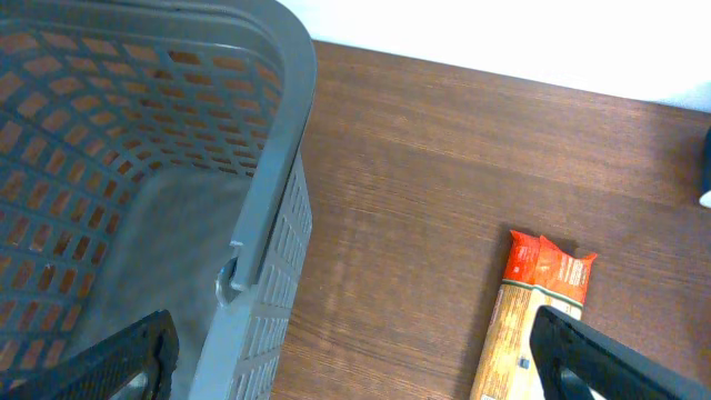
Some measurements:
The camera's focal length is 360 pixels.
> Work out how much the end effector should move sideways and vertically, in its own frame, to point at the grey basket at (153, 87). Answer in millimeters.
left: 179 millimeters and up: 24 millimeters
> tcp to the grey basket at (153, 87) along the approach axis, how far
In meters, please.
approx. 0.255 meters
